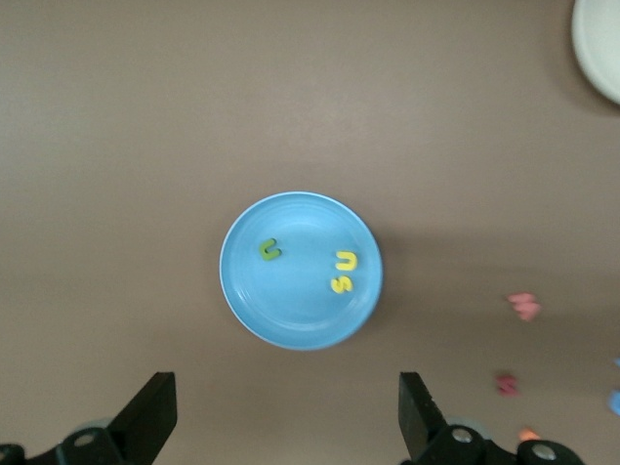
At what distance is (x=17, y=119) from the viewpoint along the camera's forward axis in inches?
19.14

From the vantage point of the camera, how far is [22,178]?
19.64 inches

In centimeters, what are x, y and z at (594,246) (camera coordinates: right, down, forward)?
(33.6, 1.7, 44.1)

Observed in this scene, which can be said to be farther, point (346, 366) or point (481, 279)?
point (346, 366)

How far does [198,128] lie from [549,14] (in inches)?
16.28

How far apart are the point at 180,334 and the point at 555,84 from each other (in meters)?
0.551

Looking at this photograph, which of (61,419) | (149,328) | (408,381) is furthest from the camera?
(61,419)

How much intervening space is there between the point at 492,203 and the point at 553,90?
0.139m

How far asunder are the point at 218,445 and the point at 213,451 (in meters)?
0.013

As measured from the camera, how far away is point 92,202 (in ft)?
1.624

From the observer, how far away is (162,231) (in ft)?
1.616

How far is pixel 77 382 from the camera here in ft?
1.780

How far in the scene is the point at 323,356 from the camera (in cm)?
49.9

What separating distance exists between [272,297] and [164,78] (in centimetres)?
30.0

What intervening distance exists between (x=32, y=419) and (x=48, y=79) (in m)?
0.486

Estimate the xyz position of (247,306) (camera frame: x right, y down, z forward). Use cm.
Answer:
(-8.0, 9.4, 48.2)

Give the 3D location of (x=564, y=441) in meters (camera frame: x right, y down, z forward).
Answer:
(0.333, 0.272, 0.484)

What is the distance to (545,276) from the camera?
45.3 cm

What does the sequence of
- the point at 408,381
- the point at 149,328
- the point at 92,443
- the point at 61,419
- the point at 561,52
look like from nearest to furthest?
the point at 92,443, the point at 408,381, the point at 561,52, the point at 149,328, the point at 61,419

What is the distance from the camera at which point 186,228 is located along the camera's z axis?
1.604 feet

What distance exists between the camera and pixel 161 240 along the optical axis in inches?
19.49

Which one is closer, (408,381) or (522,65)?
(408,381)
